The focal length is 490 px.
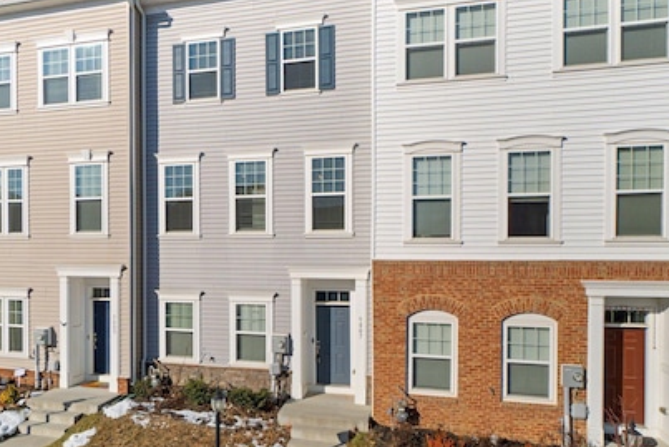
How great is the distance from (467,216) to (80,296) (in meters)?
9.95

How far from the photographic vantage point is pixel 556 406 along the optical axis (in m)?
9.67

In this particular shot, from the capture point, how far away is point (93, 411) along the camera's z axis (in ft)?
34.6

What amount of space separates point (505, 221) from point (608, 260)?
1963 mm

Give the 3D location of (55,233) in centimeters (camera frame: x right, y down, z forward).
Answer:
(-741, 27, 1240)

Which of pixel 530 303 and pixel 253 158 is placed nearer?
pixel 530 303

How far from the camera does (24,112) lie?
41.8ft

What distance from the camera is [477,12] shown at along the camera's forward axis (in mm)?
10569

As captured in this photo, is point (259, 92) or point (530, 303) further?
point (259, 92)

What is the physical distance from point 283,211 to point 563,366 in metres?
6.74

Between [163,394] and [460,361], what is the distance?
7.11 m

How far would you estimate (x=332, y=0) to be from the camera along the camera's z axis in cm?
1190

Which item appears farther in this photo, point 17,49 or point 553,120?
point 17,49

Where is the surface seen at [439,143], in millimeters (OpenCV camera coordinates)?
(2089, -1599, 10380)

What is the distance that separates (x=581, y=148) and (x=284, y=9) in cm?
732

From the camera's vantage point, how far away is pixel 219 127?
12.2 m

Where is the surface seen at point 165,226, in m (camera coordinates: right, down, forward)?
(-4.39, 0.10, 12.31)

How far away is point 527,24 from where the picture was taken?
10.4 metres

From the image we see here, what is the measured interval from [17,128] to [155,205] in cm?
443

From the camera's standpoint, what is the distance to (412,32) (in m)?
10.7

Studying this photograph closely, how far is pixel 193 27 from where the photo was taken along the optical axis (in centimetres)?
1246
